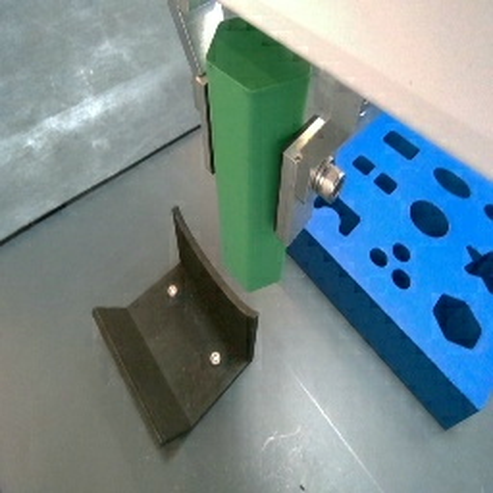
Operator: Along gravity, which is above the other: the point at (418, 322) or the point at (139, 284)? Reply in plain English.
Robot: The one that's higher is the point at (418, 322).
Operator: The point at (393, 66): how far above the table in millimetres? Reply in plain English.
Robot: Relative to the table, the height of the point at (393, 66) is 268 millimetres.
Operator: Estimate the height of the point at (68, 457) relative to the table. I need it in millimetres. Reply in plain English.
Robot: Measured up from the table, the point at (68, 457) is at 0 millimetres.
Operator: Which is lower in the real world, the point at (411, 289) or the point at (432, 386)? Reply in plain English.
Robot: Of the point at (411, 289) and the point at (432, 386), the point at (432, 386) is lower.
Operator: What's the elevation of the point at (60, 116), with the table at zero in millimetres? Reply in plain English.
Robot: Relative to the table, the height of the point at (60, 116) is 59 millimetres.
